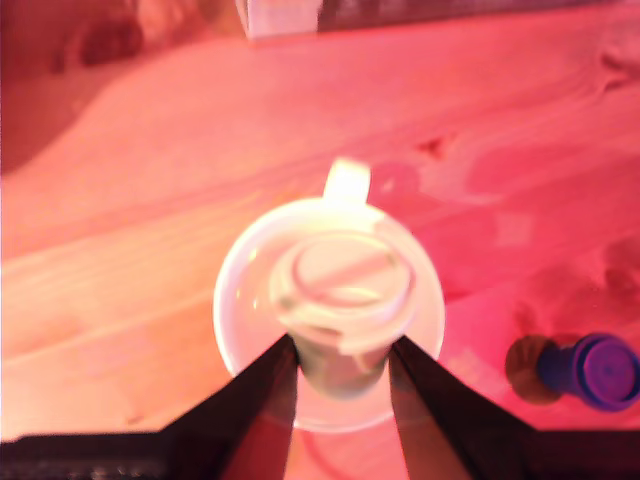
Question: Distance of pixel (165, 152) from the lens? Tell me briefly.
Answer: It's 24.4 cm away.

Question: Which is nearest the camera out of pixel (460, 44) and pixel (379, 453)? Tell me briefly.
Answer: Pixel (379, 453) is closer.

Question: what depth is pixel (585, 133) at
Tell me briefly.
Answer: It's about 28.6 cm away.

